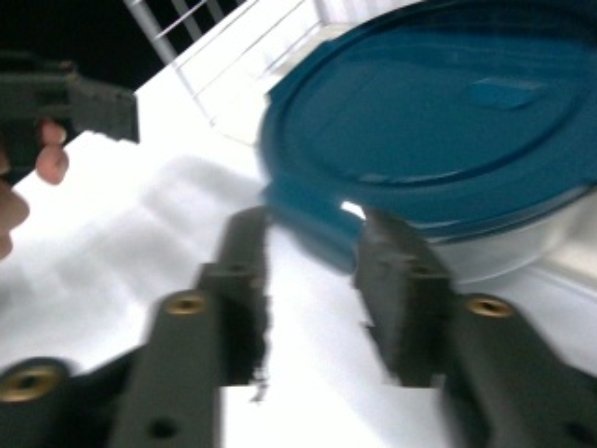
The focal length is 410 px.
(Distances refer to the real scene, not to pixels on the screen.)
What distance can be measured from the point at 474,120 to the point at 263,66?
0.907 ft

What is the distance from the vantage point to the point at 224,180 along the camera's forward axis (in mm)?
314

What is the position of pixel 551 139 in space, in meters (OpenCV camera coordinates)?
(0.086, -0.029, 0.144)

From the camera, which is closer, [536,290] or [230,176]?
[536,290]

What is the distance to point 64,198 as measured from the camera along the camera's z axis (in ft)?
1.26

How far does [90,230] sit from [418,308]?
326 millimetres

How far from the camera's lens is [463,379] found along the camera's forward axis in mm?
65

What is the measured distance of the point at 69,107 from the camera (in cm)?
18.9

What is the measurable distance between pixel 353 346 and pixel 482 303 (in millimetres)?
129

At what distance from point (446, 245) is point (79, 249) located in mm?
296

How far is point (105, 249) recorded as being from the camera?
31.0 cm

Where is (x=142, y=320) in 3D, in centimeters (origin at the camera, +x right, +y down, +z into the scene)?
(-9.9, 6.1, 25.2)

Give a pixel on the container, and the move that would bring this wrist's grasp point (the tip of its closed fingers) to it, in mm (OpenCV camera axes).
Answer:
(478,131), offset (66, -41, 44)

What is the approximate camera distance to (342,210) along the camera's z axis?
0.498 feet

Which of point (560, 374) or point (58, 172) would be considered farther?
point (58, 172)

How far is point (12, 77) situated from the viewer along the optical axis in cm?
17.8

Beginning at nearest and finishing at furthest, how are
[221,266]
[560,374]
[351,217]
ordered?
[560,374] < [221,266] < [351,217]

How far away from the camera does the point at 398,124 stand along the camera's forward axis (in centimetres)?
17.2
